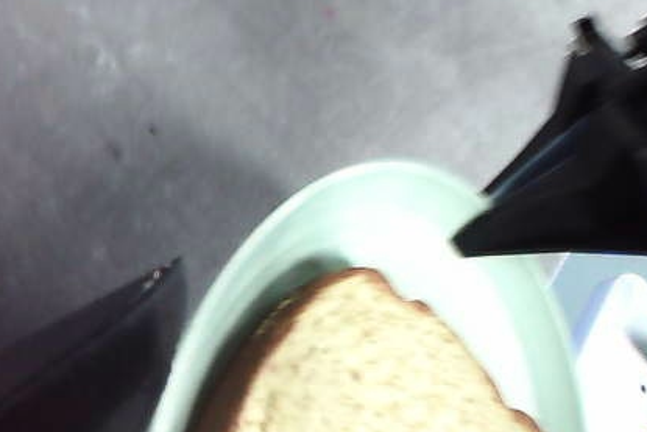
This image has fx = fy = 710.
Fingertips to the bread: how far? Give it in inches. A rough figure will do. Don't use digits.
two inches
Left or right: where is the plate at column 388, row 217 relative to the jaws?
left
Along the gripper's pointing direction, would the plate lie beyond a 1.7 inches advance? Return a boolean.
true
